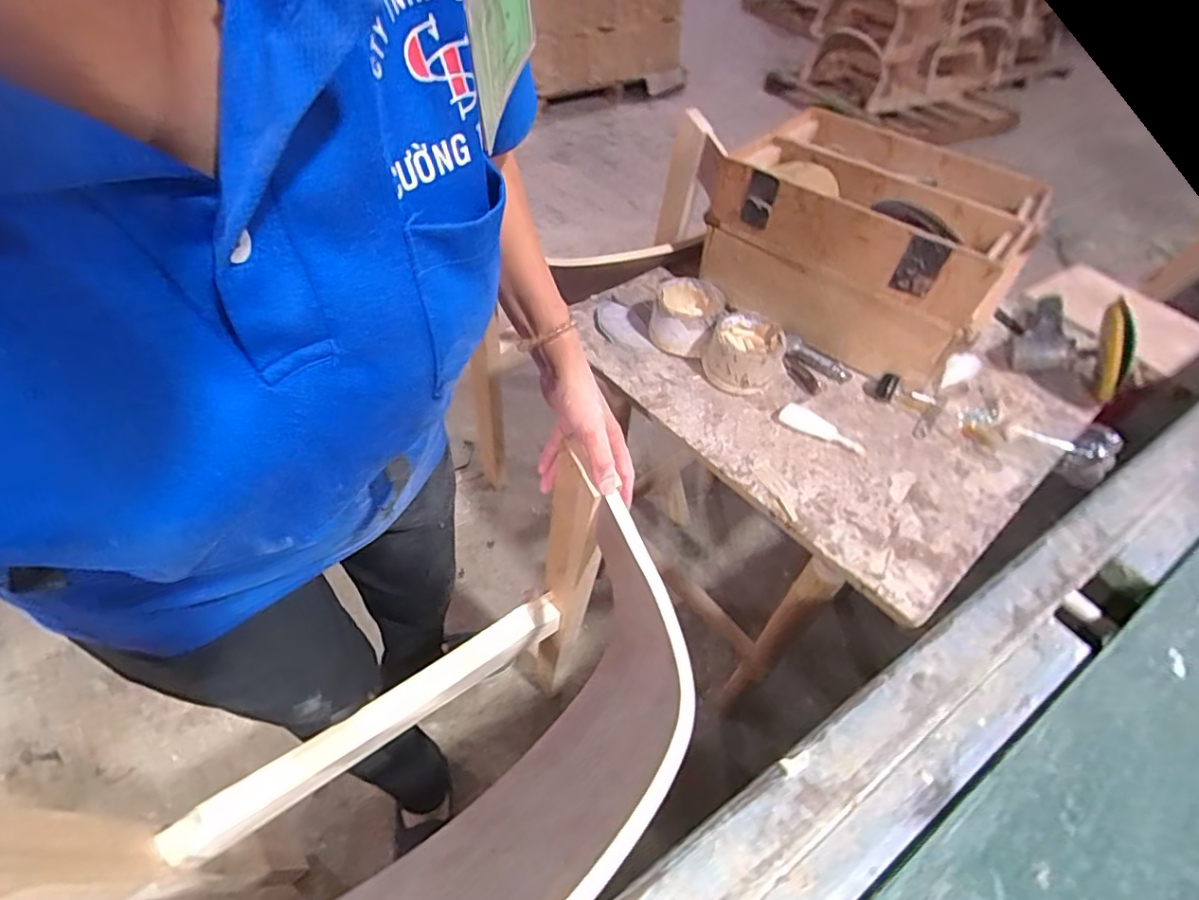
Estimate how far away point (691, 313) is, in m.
0.678
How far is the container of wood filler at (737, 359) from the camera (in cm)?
66.7
